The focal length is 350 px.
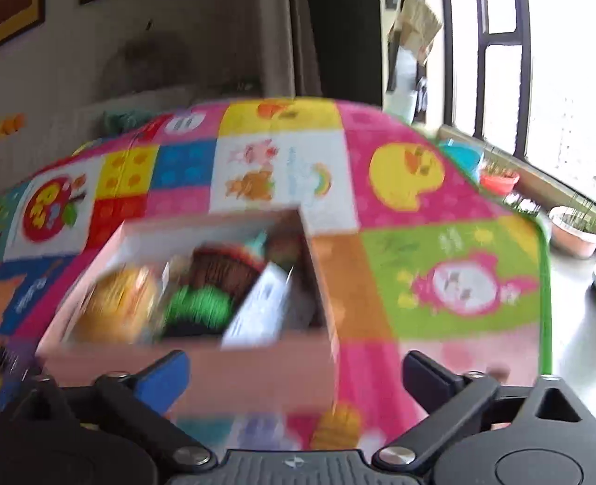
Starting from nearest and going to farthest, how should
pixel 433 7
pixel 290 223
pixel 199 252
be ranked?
pixel 199 252
pixel 290 223
pixel 433 7

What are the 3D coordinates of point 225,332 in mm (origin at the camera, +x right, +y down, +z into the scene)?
(-44, 54, 203)

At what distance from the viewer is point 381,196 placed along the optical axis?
1.556ft

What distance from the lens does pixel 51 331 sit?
0.190m

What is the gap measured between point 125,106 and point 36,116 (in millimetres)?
624

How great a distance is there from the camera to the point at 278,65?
81.6cm

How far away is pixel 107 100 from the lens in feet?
3.703

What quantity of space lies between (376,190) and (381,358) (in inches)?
11.08

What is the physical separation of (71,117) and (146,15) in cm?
51.3

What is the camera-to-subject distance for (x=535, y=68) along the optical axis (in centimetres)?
186.1

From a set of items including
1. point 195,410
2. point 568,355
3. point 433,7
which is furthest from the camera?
point 433,7

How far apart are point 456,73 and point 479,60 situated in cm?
51.2

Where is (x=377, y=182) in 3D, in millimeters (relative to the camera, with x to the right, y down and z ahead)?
(113, -86, 484)

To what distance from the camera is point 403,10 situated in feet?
3.818

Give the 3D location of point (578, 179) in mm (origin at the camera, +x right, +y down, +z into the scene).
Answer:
(1809, -453, 1683)

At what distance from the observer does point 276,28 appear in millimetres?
772

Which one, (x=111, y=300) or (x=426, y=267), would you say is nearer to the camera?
(x=111, y=300)

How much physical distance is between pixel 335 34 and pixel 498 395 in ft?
3.469

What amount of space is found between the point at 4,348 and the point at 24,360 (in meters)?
0.024

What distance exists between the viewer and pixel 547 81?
1773 mm

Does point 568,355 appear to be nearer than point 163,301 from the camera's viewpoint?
No

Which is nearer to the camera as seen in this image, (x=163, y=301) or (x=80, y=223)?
(x=163, y=301)

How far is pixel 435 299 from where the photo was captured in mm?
314
